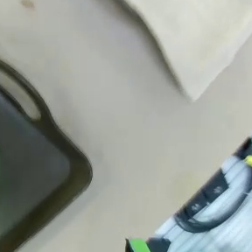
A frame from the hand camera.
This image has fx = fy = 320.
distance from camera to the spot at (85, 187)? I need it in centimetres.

37.7 cm

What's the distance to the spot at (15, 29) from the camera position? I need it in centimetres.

33.2 cm

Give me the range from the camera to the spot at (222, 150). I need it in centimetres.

47.9 cm

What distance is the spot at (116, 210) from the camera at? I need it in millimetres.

433 mm

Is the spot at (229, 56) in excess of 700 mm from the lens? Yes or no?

No

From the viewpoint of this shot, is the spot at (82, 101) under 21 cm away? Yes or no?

No

